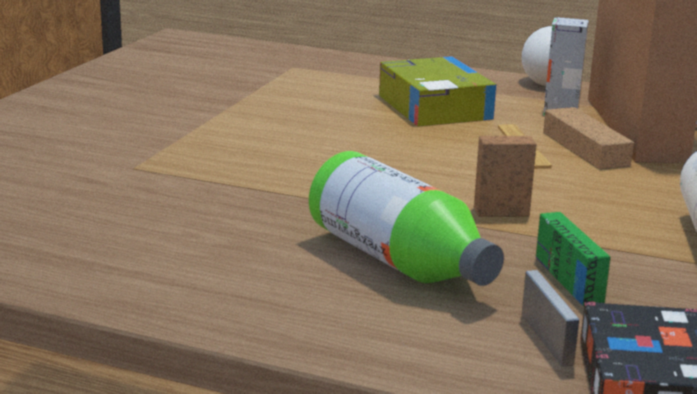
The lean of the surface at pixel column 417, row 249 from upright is 6 degrees.
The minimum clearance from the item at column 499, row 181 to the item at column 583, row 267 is 74 mm.
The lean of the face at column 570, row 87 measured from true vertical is 0 degrees.
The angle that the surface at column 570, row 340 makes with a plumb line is 0 degrees.
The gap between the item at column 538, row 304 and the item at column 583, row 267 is 38 mm.
